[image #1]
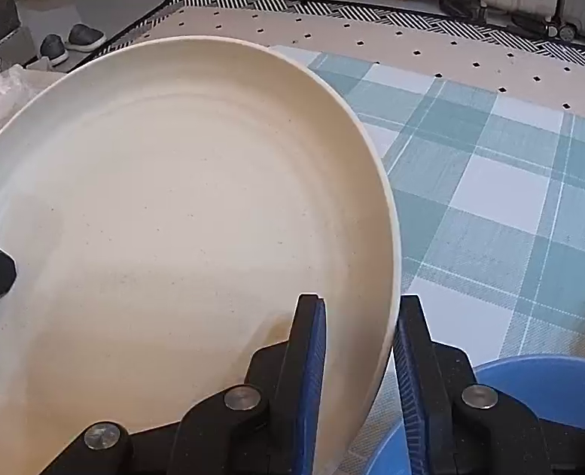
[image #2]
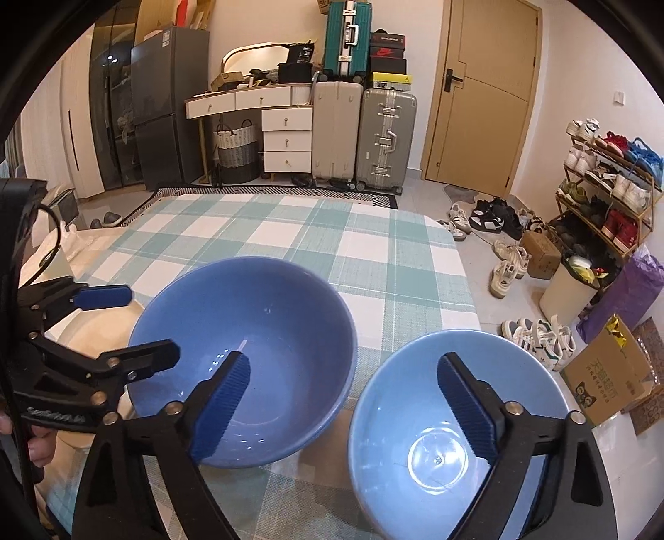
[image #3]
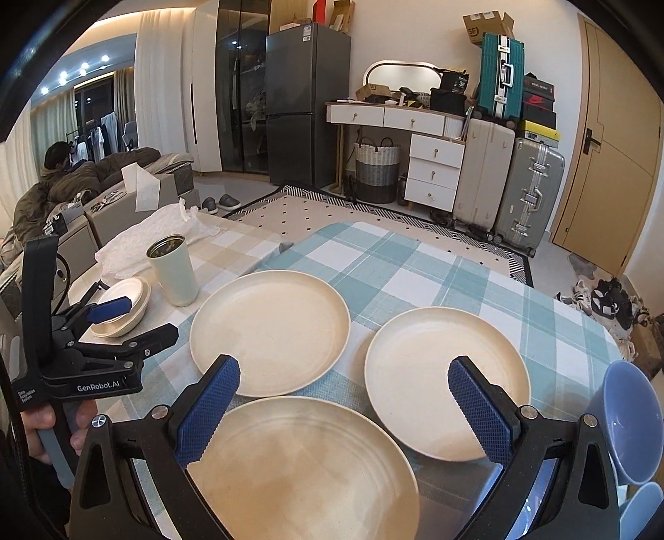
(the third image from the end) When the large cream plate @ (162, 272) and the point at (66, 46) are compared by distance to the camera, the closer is the large cream plate @ (162, 272).
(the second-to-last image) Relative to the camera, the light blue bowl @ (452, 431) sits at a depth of 0.20 metres.
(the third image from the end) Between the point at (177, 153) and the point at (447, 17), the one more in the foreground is the point at (177, 153).
